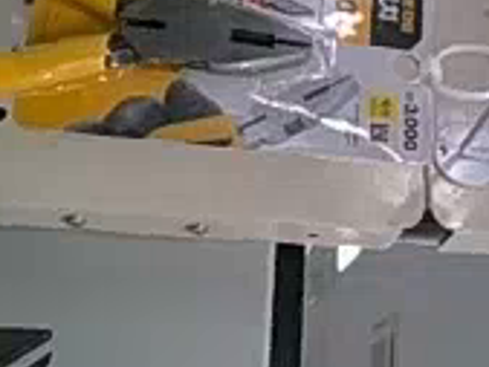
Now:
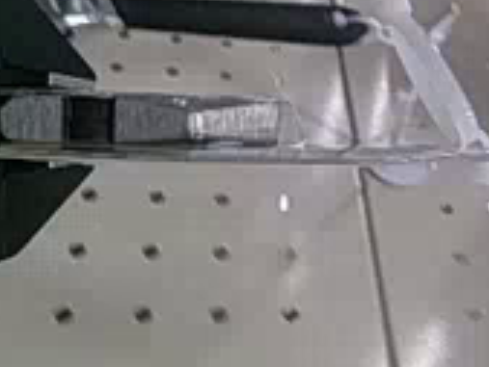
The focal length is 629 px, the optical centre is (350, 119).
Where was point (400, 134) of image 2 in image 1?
out of view
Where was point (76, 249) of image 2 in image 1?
out of view
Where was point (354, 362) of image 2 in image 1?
hidden
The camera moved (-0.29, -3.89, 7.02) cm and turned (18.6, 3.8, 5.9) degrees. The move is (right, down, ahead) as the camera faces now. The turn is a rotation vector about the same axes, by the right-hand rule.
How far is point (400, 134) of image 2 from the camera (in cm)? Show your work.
Same point in image 1: out of view, so can't triangulate
Estimated depth: about 34.8 cm
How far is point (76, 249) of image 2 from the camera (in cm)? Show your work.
Same point in image 1: out of view, so can't triangulate
Estimated depth: about 25.7 cm
